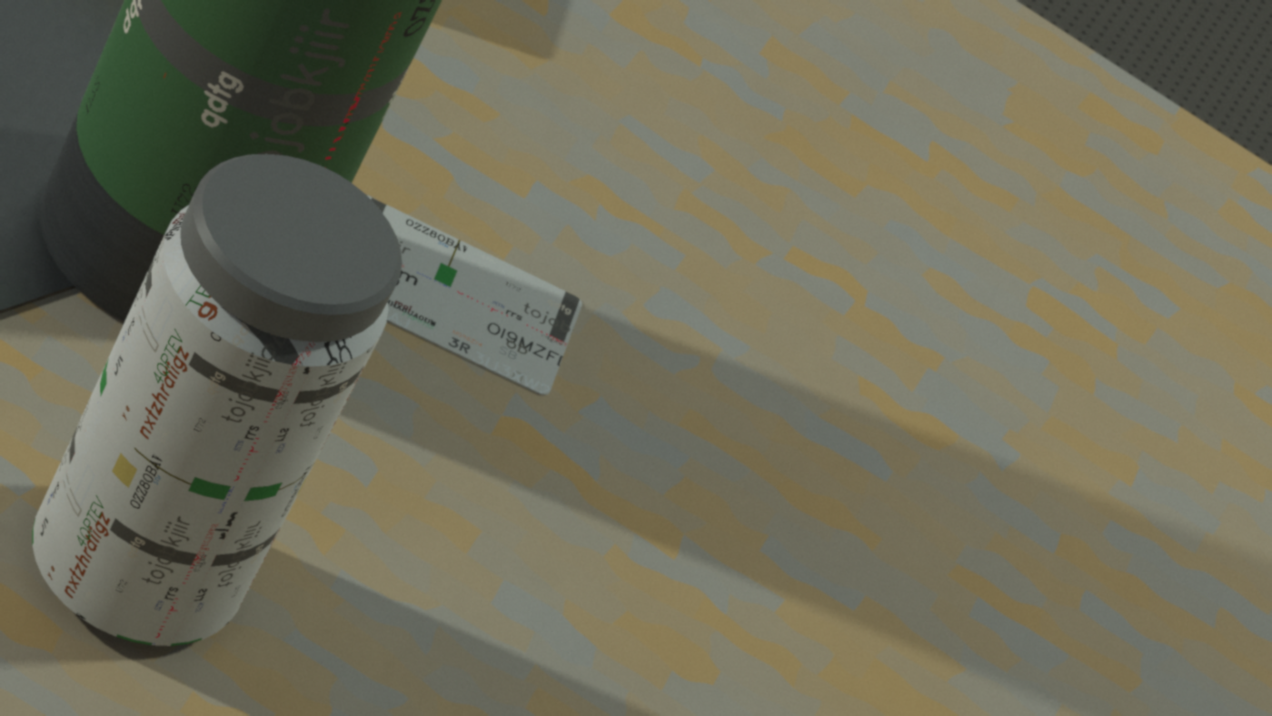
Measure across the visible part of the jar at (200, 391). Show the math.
Physical span ~ 6.5 cm
Opposite edges: (113, 348), (320, 452)
Span in the image = sqrt((320 - 113)**2 + (452 - 348)**2) = 232 px
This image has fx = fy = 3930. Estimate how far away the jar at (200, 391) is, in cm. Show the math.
Distance = focal length * physical span / span in the image = 3930 * 6.5 / 232 = 110.1 cm
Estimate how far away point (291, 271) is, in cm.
106.6
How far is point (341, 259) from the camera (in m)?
1.077
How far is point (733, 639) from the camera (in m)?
1.258
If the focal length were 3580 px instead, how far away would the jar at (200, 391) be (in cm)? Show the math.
Distance = focal length * physical span / span in the image = 3580 * 6.5 / 232 = 100.3 cm
